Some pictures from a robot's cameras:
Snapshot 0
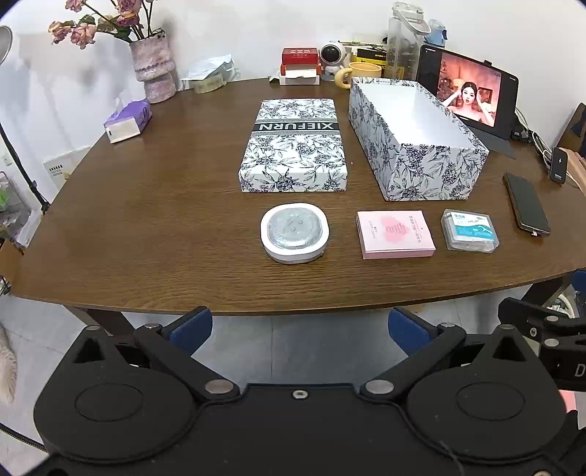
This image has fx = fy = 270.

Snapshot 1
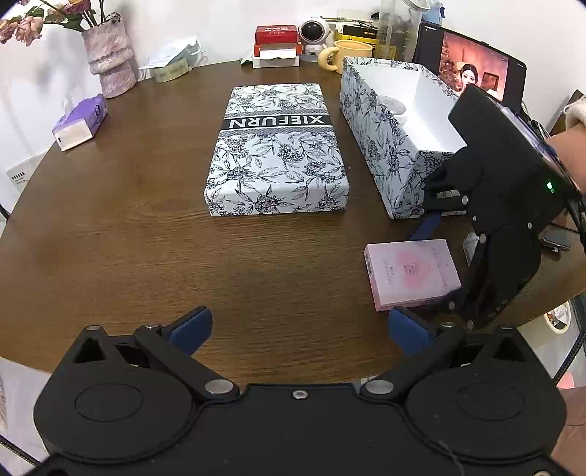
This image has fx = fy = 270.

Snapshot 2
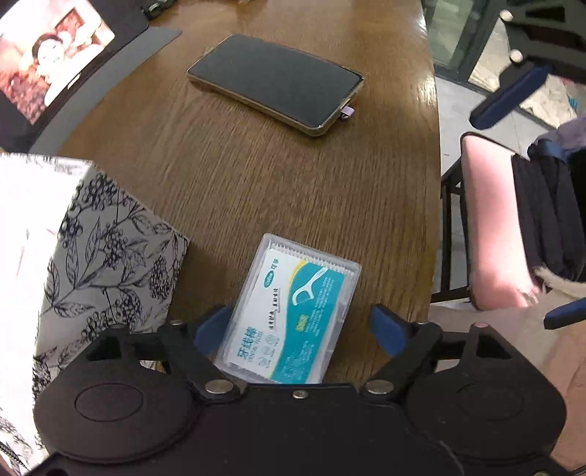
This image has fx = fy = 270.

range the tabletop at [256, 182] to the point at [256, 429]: 14.9 cm
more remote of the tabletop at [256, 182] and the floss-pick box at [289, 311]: the tabletop
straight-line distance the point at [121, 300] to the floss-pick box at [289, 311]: 7.9 cm
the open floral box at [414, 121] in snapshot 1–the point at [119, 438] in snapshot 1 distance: 52.1 cm
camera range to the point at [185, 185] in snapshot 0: 41.8 cm
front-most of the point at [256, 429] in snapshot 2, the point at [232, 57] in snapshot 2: the point at [256, 429] in snapshot 2
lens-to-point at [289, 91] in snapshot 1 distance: 40.4 cm
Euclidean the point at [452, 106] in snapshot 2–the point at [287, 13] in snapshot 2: 111.5 cm
